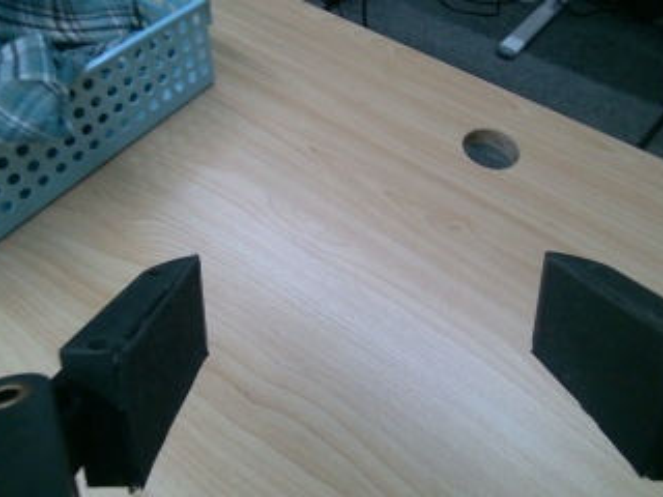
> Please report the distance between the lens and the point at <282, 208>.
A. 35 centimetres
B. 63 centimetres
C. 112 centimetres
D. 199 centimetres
A
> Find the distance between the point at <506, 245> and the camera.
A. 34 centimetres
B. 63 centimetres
A
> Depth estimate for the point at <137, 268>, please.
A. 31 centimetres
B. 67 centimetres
A
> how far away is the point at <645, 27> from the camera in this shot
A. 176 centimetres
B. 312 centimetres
A
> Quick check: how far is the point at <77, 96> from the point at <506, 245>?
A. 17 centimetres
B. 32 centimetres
B
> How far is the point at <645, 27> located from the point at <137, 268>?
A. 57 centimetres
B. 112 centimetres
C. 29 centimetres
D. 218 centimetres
D
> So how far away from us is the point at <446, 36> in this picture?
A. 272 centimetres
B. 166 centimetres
B
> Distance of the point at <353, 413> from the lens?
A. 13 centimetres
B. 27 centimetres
B
